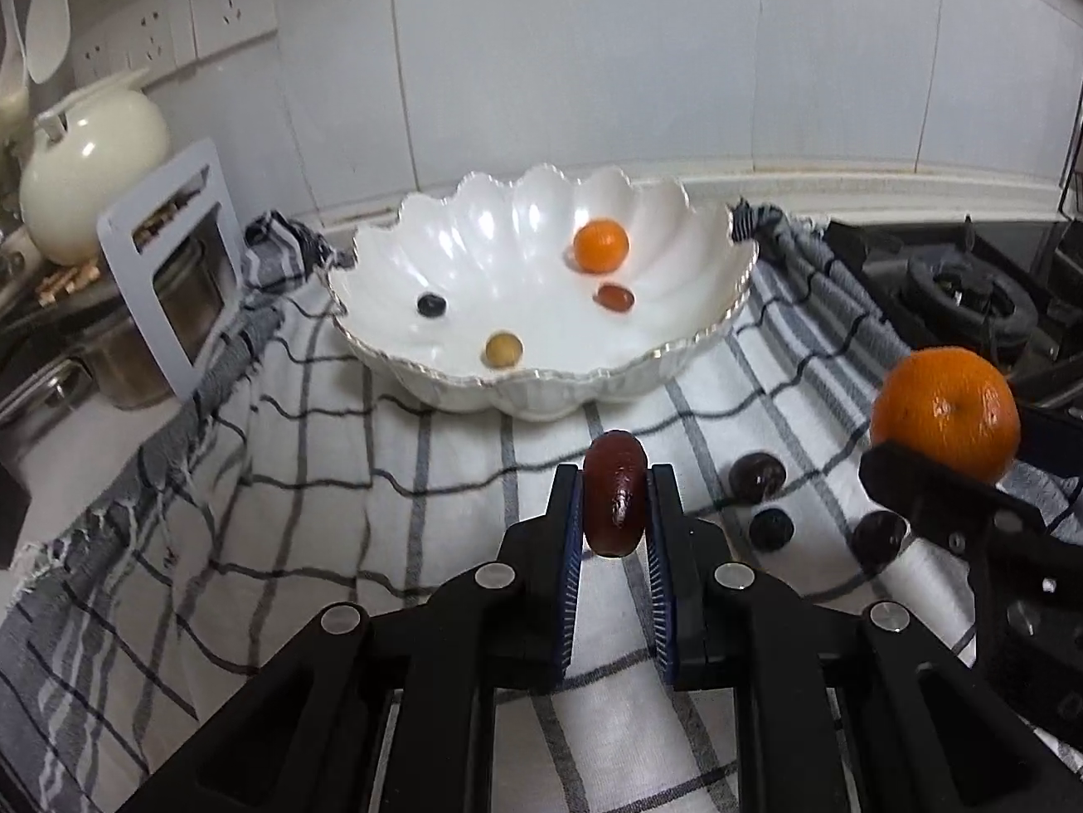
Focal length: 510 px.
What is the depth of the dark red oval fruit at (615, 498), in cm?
12.9
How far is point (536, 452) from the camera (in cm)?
27.4
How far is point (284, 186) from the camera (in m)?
0.391
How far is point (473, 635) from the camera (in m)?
0.064
